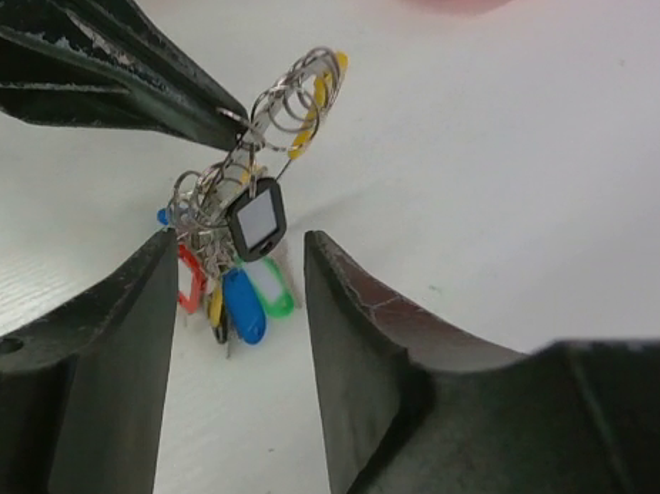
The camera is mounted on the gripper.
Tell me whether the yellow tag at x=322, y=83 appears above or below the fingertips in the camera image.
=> Above.
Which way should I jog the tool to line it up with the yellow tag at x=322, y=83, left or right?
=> Right.
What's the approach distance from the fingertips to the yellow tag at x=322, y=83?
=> 61 millimeters.
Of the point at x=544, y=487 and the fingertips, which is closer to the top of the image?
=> The fingertips.
